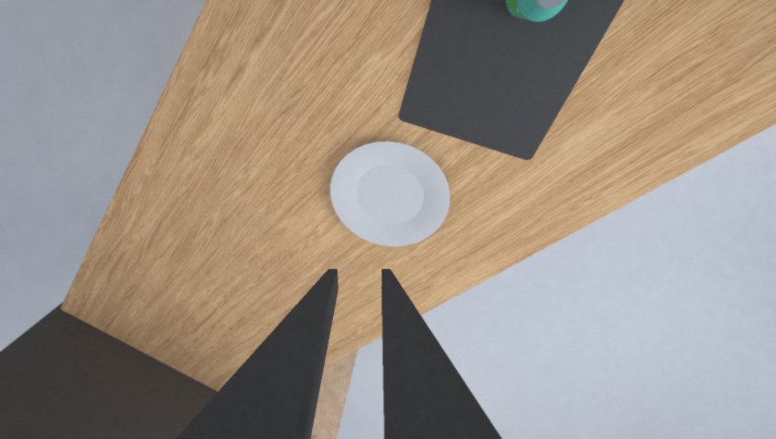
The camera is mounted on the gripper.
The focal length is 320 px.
Q1. What's the distance from my viewpoint to pixel (435, 12)? Report lengths in centimeters.
A1. 45 cm or so.

Q2. How distant is pixel (386, 98) from the gripper fingertips? Report lengths in centimeters.
A2. That's about 42 cm.

Q3. Pixel (435, 12): lateral and vertical shift needed to align the TCP? Report lengths in centimeters.
A3. Needs 9 cm to the right and 20 cm up to point at pixel (435, 12).

Q4. What planar nudge makes the fingers point straight at pixel (450, 151)? Report lengths in centimeters.
A4. Slide 14 cm to the right and 1 cm up.

Q5. Still short of pixel (450, 151) after the jaws advance 67 cm straight ahead?
A5. No.

